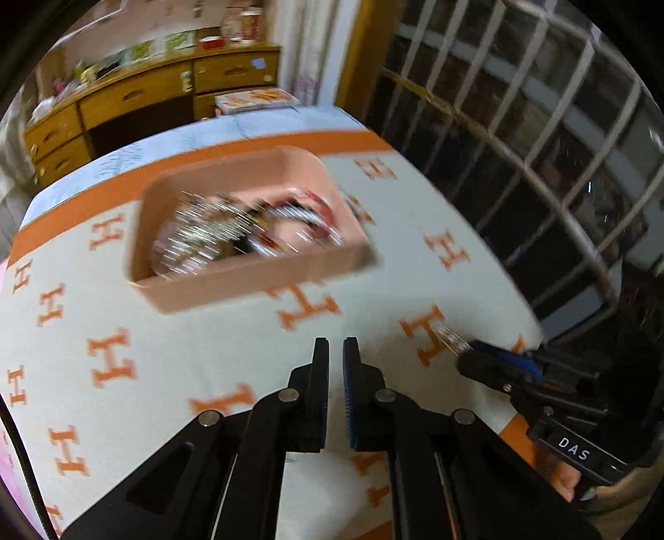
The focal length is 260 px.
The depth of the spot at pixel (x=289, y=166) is 243mm.
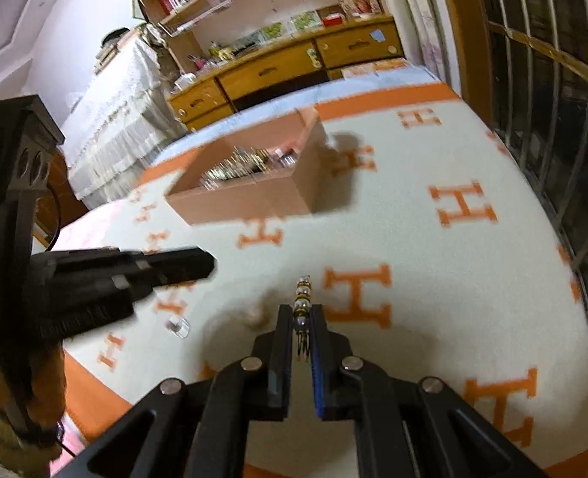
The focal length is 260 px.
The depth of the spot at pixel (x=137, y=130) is 1226mm.
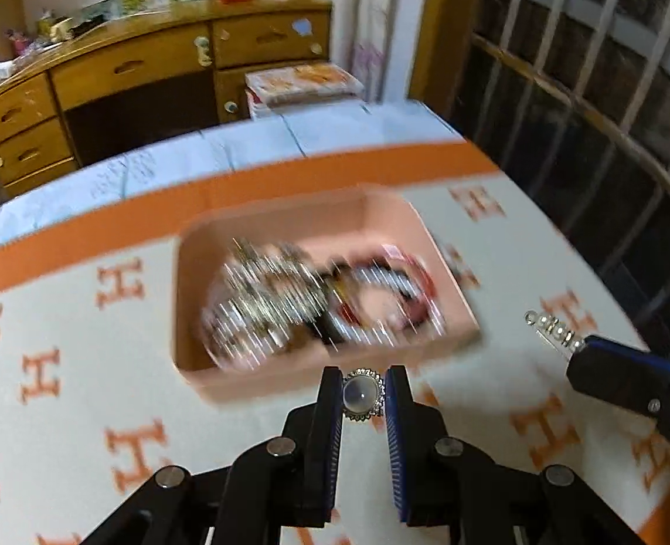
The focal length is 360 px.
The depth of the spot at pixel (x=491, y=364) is 233mm.
